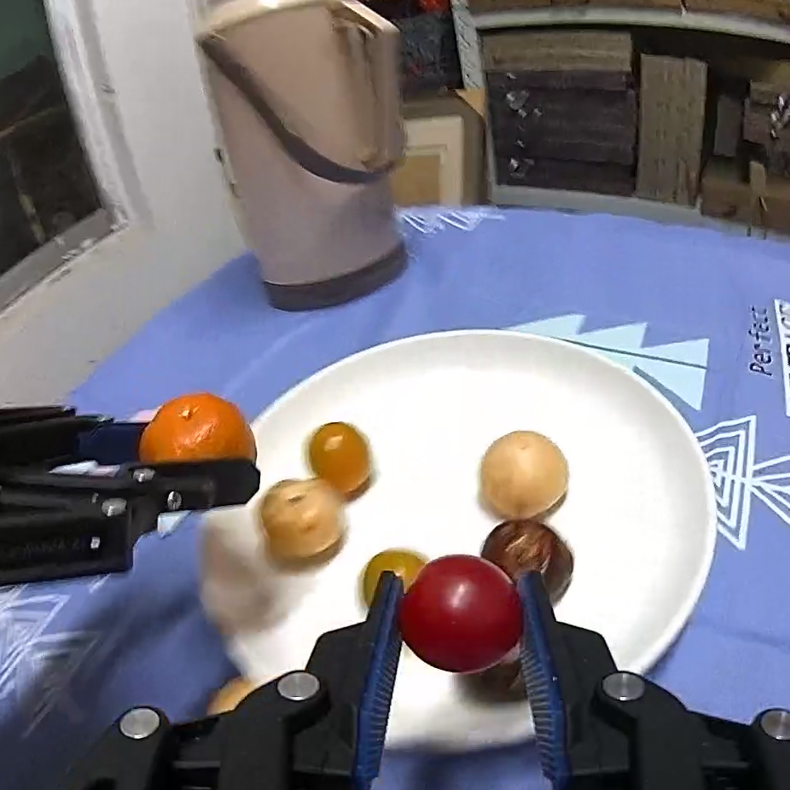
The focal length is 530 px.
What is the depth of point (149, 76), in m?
0.943
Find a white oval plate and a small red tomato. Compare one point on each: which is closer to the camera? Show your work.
White oval plate: pixel (430, 403), depth ≈ 33.4 cm
Small red tomato: pixel (463, 611), depth ≈ 11.1 cm
Compare the depths: 11.1 < 33.4
Closer to the camera: small red tomato
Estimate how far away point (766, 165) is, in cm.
93.1
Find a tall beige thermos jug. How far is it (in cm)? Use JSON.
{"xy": [302, 67], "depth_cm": 33.4}
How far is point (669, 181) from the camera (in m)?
1.113
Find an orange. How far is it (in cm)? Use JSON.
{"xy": [198, 426], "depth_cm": 17.5}
